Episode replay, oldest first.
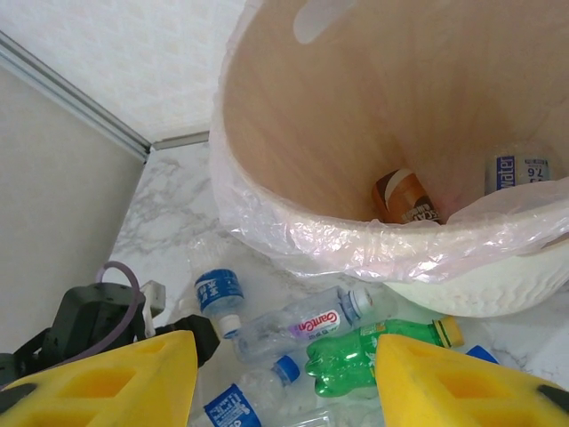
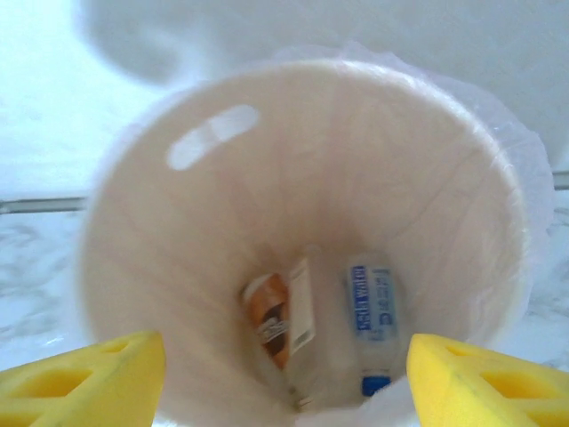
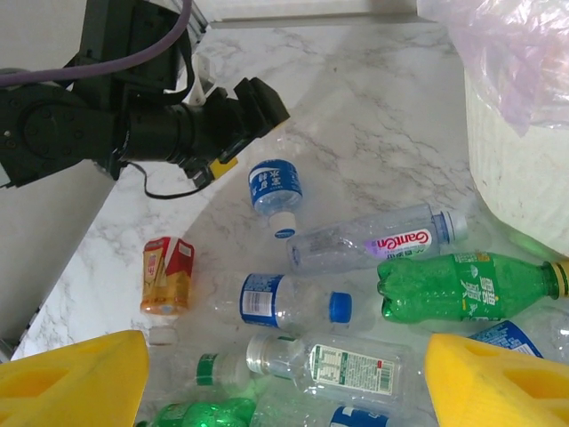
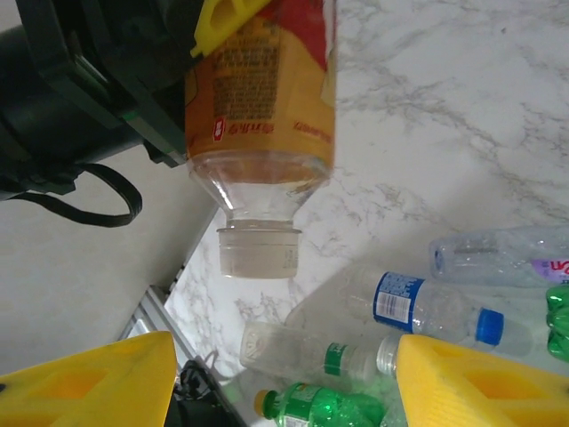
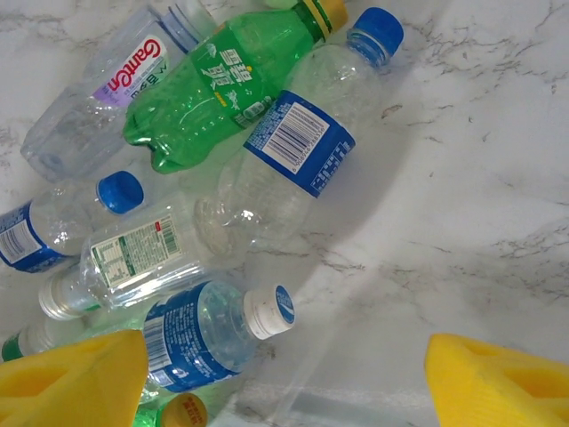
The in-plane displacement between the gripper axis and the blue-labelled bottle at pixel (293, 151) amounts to 0.3 centimetres right and 2.3 centimetres up.
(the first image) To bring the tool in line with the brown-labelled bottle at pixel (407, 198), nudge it right.
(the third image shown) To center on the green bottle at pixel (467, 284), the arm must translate right.
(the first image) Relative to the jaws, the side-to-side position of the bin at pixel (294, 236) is 0.4 centimetres right.
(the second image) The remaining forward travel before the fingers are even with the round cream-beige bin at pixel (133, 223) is 16.7 centimetres.
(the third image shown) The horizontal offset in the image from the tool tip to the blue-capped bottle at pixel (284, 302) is 0.2 centimetres left.
